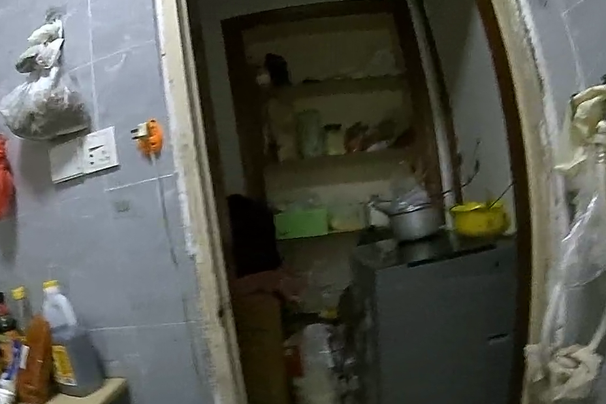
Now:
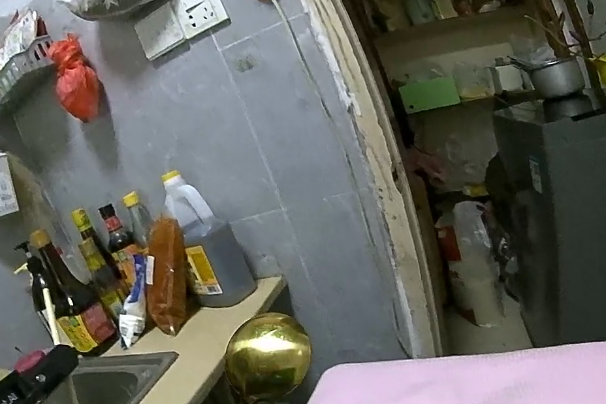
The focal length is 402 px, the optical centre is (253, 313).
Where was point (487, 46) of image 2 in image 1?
[368, 182]
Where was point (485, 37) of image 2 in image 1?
[369, 173]
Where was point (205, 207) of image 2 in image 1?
[72, 316]
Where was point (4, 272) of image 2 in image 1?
out of view
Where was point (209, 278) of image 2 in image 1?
[67, 372]
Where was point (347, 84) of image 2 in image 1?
[193, 237]
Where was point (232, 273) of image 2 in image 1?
[85, 371]
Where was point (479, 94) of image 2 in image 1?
[348, 227]
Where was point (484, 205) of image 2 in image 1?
[334, 328]
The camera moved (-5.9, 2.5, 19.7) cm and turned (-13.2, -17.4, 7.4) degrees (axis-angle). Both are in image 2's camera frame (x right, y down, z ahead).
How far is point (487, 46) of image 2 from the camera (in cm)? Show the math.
In image 1: (368, 182)
Lens distortion: too large to triangulate
Estimated depth ≈ 127.0 cm
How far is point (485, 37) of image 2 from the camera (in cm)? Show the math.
In image 1: (369, 173)
Lens distortion: too large to triangulate
Estimated depth ≈ 124.8 cm
